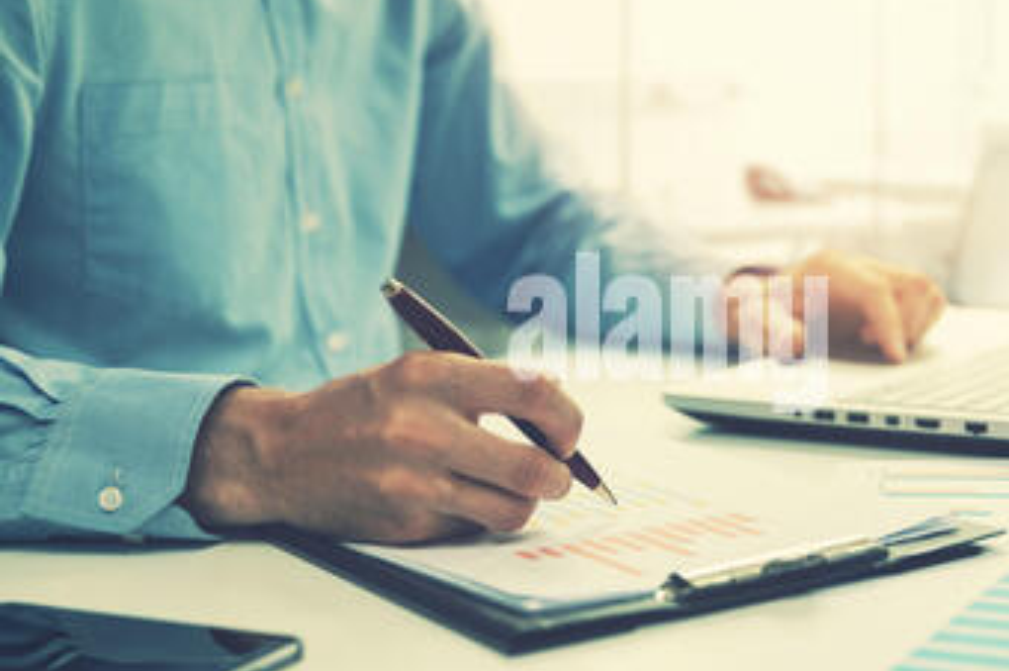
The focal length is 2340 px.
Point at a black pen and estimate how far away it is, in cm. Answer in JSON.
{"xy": [467, 348], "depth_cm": 87.3}
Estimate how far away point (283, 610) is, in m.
0.799
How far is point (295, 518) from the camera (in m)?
0.865
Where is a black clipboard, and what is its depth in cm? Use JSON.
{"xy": [642, 607], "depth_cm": 76.8}
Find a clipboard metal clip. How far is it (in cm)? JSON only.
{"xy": [817, 562], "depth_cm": 81.0}
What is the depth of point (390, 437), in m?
0.843
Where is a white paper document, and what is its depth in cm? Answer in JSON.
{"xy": [600, 547], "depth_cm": 82.6}
